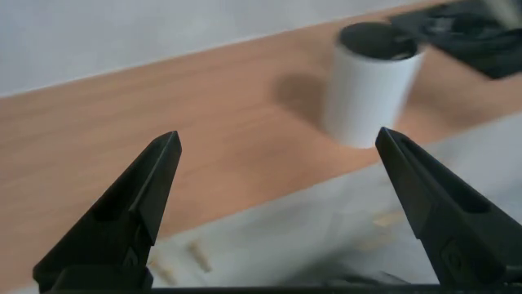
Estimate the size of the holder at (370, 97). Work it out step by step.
Real span ≈ 22.8 cm
Edge pixels: (360, 147), (385, 23)
Span in the image = √((385 - 360)² + (147 - 23)²) = 126 px
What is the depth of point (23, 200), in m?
0.49
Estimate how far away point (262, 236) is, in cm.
62.2
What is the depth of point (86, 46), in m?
0.72
